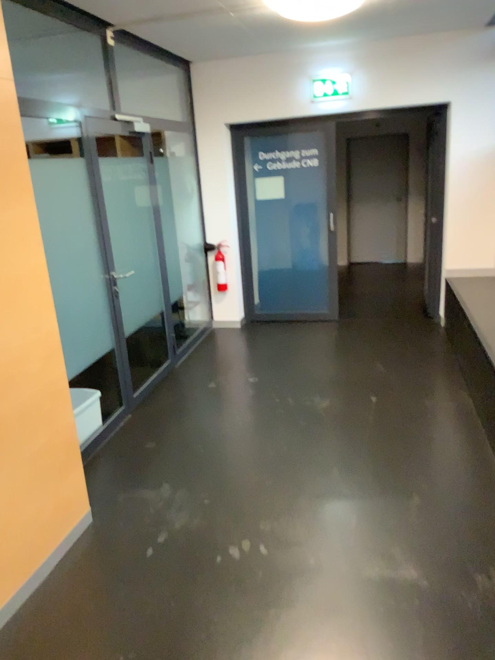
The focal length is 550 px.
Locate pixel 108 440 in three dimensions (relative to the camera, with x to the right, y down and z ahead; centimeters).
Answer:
(-89, 76, 352)

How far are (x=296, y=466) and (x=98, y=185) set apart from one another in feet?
6.98

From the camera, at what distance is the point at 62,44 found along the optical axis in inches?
142

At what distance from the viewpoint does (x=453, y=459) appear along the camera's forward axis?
3.06 m

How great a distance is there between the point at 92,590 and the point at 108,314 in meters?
1.86

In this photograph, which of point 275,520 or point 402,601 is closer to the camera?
point 402,601

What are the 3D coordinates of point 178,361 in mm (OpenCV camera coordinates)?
(-626, 349, 4980)

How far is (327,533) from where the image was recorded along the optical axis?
250 cm

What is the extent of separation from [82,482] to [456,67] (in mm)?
4181

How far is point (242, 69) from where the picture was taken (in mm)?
4926

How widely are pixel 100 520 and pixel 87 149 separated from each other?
2.22 meters

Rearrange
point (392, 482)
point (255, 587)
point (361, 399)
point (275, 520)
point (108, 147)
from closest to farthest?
point (255, 587) < point (275, 520) < point (392, 482) < point (108, 147) < point (361, 399)

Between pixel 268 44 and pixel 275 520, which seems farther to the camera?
pixel 268 44

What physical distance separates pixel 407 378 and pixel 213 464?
178 centimetres

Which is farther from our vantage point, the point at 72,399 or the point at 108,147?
the point at 108,147

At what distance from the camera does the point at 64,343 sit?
192 inches

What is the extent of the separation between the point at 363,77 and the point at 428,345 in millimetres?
2388

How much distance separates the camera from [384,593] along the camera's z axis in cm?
213

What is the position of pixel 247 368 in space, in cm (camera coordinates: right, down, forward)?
(1, 39, 465)

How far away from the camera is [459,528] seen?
2.50 m

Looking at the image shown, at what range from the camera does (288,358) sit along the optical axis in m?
4.81

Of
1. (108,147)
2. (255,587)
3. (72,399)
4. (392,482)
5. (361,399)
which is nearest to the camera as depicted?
(255,587)

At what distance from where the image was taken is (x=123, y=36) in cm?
401
